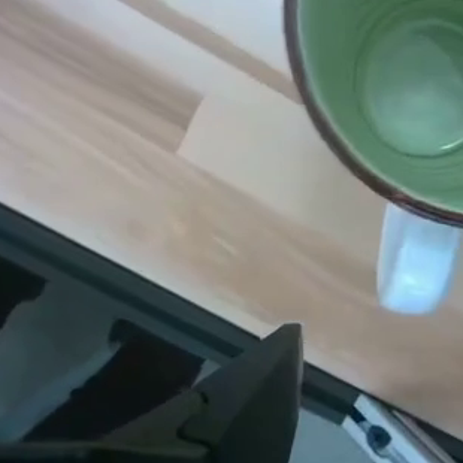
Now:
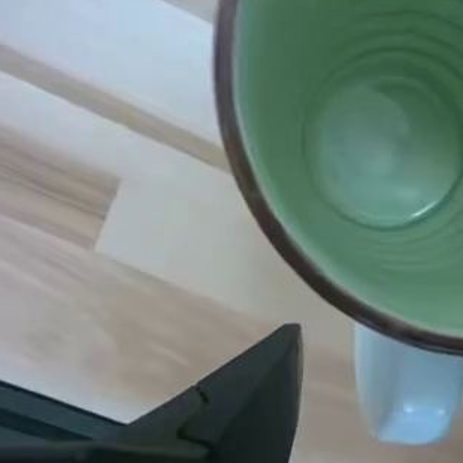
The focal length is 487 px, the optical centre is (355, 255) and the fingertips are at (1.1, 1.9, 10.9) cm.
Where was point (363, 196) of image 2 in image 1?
[405, 127]
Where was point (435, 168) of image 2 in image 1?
out of view
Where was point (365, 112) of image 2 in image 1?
[410, 54]
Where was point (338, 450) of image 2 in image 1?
[357, 343]
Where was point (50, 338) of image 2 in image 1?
[137, 224]
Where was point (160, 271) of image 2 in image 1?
[228, 176]
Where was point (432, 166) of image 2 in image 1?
out of view
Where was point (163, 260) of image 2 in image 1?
[232, 165]
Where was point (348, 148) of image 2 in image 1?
[394, 86]
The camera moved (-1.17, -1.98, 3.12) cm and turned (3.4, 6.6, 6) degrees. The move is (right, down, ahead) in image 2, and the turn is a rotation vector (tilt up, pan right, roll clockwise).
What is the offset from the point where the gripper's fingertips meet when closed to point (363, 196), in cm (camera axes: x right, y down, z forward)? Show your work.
In image 1: (405, 127)
Lens distortion: small
With the camera's turn undone = (405, 127) rotated by (-3.4, -6.6, -6) degrees = (337, 156)
Disparity in y = 156 - 196 = -40 px
Pixels from centre = 156 - 255 = -99 px
Depth = (focal length · move down - pixels from centre · move ahead) / disparity = (487 · (-1.98) - (-99) · 3.12) / (-40) = (-964.26 - (-308.88)) / (-40) = -655.38 / (-40) = 16.4 cm
Right of the camera = (x - centre x) · depth / focal length = (363 - 355) · 16.4 / 487 = 0.3 cm
Down from the camera = (y - centre y) · depth / focal length = (196 - 255) · 16.4 / 487 = -2.0 cm
From the fingertips = (right, down, depth) - fingertips = (0.3, -2.0, 16.4) - (1.1, 1.9, 10.9) = (-0.8, -3.9, 5.5) cm
Is that point where the fingertips would close? no
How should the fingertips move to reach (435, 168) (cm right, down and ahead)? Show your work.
In image 1: out of view, so can't triangulate
Depth by eye ≈ 16.6 cm
Right of the camera = (x - centre x) · depth / focal length = (435 - 355) · 16.6 / 487 = 2.7 cm
Down from the camera = (y - centre y) · depth / focal length = (168 - 255) · 16.6 / 487 = -3.0 cm
From the fingertips = (right, down, depth) - fingertips = (2.7, -3.0, 16.6) - (1.1, 1.9, 10.9) = (1.6, -4.9, 5.7) cm
Is that point where the fingertips would close? no
